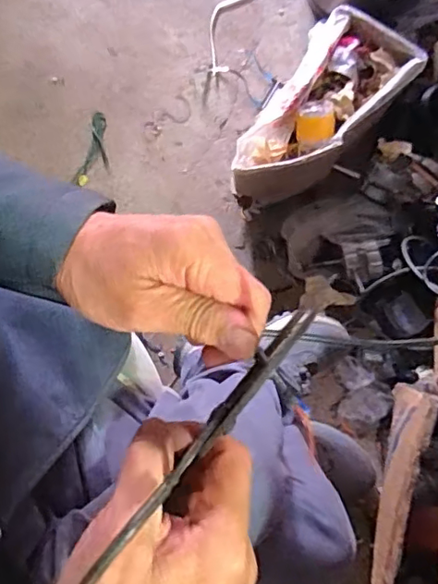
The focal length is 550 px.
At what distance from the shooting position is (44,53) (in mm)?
1051

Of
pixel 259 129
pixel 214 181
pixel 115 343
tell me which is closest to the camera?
pixel 115 343

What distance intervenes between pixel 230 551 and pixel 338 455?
69.1 cm

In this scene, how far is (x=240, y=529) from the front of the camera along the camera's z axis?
0.283 meters

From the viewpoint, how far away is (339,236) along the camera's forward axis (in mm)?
1008

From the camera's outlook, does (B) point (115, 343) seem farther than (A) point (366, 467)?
No

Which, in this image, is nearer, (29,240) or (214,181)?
(29,240)

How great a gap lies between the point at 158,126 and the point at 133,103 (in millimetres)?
73

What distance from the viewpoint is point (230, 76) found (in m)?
1.092

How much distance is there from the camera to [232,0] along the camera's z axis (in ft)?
3.750

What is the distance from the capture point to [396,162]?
988 millimetres

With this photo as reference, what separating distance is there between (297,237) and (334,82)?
291 millimetres

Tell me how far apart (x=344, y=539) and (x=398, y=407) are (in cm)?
45.6

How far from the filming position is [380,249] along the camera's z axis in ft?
3.255

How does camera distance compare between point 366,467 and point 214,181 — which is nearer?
point 366,467

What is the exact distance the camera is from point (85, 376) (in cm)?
47.5

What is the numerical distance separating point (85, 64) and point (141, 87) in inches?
5.28

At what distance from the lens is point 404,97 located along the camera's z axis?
1.089 metres

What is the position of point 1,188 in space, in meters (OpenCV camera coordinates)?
(-0.123, -0.059, 0.292)

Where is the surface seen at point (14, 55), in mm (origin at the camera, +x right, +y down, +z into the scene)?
(-429, -495, 1035)

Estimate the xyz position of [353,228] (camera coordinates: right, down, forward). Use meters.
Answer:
(0.237, -0.124, 1.008)

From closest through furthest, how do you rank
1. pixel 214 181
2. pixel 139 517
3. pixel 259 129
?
pixel 139 517, pixel 259 129, pixel 214 181

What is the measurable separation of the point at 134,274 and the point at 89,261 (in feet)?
0.093
